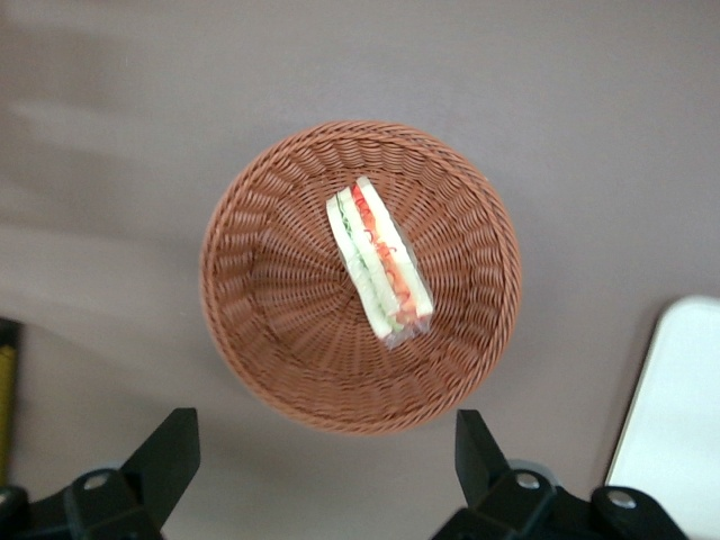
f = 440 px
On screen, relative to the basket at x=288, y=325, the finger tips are lower.
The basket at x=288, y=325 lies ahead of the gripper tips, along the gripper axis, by 11.1 inches.
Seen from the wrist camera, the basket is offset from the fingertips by 2.5 inches to the left.
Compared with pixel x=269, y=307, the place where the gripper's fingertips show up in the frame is lower.
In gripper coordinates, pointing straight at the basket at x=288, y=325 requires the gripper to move down.
